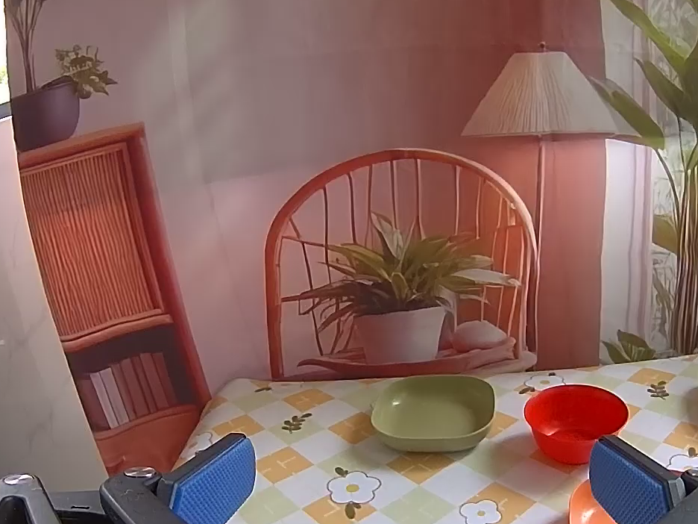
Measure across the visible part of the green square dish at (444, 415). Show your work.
True span ≈ 15.3 cm
Edge pixels: (371, 413), (494, 413)
Span in the image = 494 − 371 = 123 px
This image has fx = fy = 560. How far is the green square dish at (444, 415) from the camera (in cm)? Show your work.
Distance from the camera = focal length × true span ÷ span in the image = 560 × 15.3 ÷ 123 = 69.7 cm
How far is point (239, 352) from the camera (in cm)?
86.0
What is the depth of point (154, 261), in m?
0.760
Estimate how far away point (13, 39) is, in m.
0.572
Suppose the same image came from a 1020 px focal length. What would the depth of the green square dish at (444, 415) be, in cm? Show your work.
Distance from the camera = focal length × true span ÷ span in the image = 1020 × 15.3 ÷ 123 = 126.9 cm
